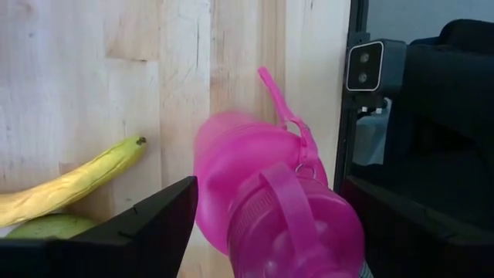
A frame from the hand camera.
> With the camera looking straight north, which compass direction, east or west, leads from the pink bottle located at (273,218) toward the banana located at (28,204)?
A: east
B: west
B
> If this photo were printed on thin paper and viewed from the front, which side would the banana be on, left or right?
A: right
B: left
B
